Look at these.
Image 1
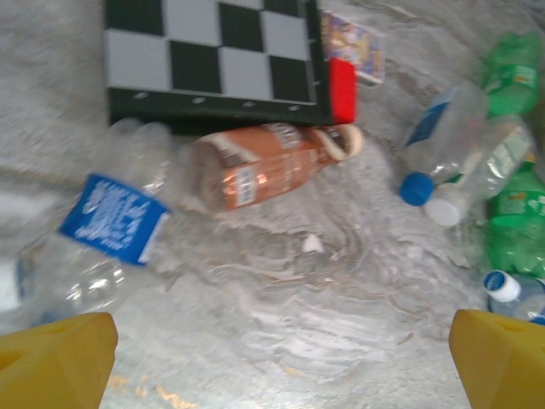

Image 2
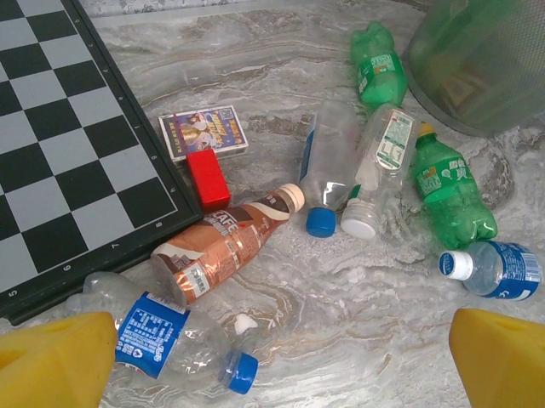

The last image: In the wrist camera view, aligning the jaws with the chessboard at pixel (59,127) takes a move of 212 millimeters left and 1 millimeter up.
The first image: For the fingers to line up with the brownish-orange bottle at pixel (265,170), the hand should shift 11 millimeters left.
